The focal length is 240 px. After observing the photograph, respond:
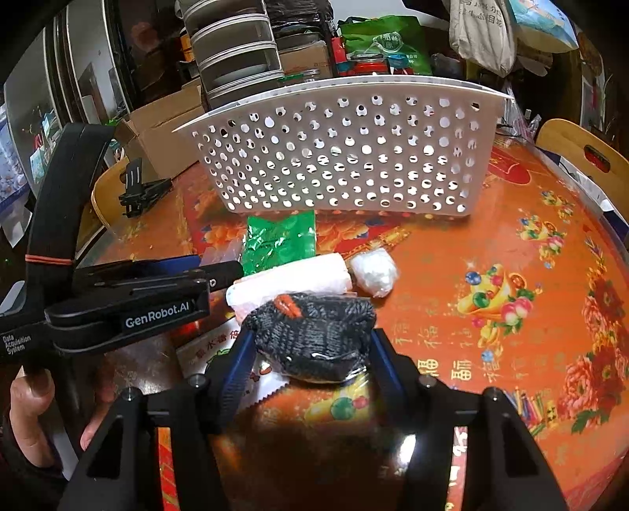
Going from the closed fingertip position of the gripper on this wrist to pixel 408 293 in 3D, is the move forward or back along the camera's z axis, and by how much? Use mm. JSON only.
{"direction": "forward", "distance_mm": 29}

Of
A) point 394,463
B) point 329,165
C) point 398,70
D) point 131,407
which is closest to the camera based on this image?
point 131,407

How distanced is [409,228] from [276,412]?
0.18 metres

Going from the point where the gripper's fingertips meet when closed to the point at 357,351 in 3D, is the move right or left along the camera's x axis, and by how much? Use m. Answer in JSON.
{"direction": "right", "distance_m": 0.020}

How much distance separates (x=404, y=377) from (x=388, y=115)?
15.4 cm

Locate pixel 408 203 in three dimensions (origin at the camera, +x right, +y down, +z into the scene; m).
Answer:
(0.084, -0.058, 0.193)

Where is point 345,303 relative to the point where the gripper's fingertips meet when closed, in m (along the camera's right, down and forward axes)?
(0.015, -0.021, -0.019)

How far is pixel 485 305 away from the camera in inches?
5.33

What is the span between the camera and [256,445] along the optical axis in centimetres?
10.7

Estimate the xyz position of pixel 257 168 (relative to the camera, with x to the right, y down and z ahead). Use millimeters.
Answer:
(-48, -90, 196)

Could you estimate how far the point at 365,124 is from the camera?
0.466ft

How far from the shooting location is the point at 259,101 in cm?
14.2

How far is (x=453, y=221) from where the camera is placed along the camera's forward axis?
0.646ft

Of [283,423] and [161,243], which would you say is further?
[161,243]

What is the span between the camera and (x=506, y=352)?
0.11 m

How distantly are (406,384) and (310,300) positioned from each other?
6.0 cm

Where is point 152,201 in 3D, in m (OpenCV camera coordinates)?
(-0.315, -0.137, 0.390)

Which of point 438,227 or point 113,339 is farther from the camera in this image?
point 438,227

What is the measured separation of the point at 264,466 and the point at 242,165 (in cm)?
22.8

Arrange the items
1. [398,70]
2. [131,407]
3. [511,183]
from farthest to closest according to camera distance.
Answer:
[398,70]
[511,183]
[131,407]

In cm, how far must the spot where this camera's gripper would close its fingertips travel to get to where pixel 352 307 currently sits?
3.4

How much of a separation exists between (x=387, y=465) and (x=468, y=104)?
219mm

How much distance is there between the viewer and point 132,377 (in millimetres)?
148

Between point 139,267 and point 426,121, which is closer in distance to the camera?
point 426,121

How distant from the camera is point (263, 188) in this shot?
21.6 cm

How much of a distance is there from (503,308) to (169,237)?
0.37 metres

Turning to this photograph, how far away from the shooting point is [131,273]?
0.15 metres
